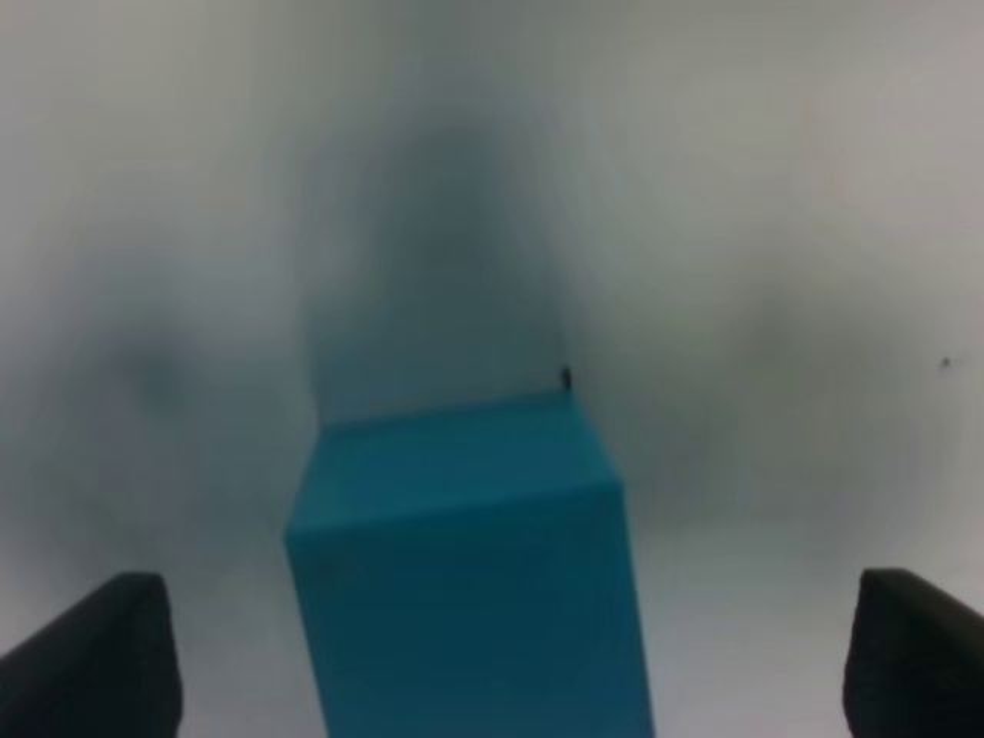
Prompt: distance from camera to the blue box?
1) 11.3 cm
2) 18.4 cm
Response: 1) 11.3 cm

